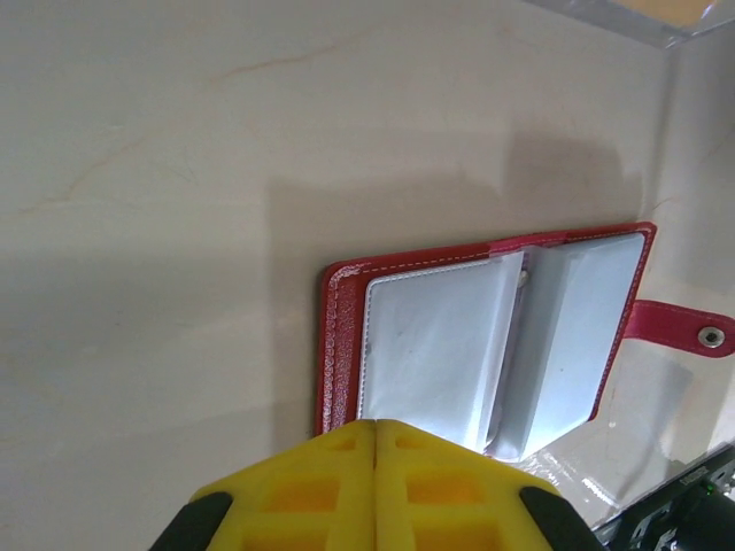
When you look at this photo, can you tell me which of the two, the spot at pixel (x=361, y=354) or the spot at pixel (x=533, y=186), is positioned farther away from the camera that took it?
Options: the spot at pixel (x=361, y=354) | the spot at pixel (x=533, y=186)
the spot at pixel (x=533, y=186)
What distance separates the spot at pixel (x=51, y=459) from the camera?
Options: 26.5 cm | 10.1 cm | 42.9 cm | 16.3 cm
10.1 cm
From the camera's point of view, is the spot at pixel (x=485, y=302) more than 10 cm away?
Options: No | Yes
Yes
I'd like the distance from the camera to the spot at pixel (x=386, y=187).
Options: 12.1 cm | 25.5 cm | 5.8 cm | 2.7 cm
12.1 cm
Which lies at the greater depth: the spot at pixel (x=521, y=260) or the spot at pixel (x=521, y=40)?
Options: the spot at pixel (x=521, y=40) | the spot at pixel (x=521, y=260)
the spot at pixel (x=521, y=260)
